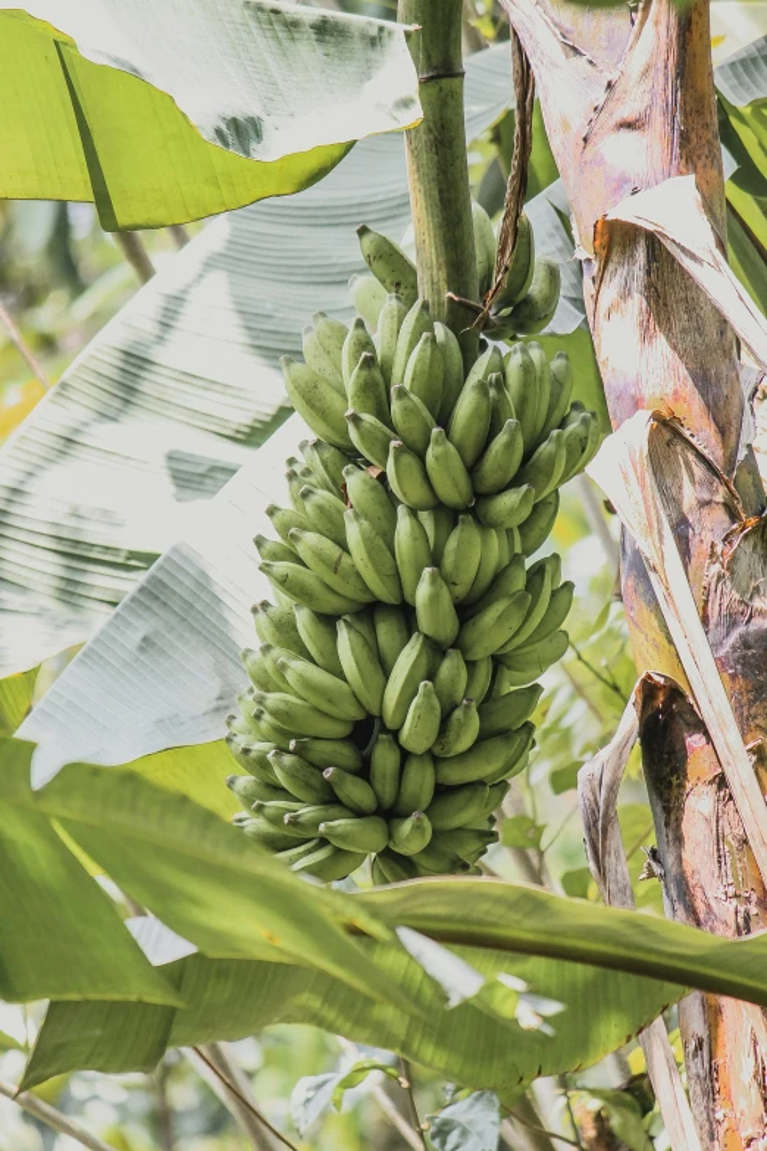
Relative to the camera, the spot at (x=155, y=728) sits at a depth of 213 cm.
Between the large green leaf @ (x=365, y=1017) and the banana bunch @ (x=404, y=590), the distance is 54 cm.
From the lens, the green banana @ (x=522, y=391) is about 207 cm away.
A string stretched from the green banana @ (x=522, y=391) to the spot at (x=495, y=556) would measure 20 cm.
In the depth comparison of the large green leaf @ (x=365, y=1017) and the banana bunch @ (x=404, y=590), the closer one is the large green leaf.
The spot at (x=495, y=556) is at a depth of 204 cm.
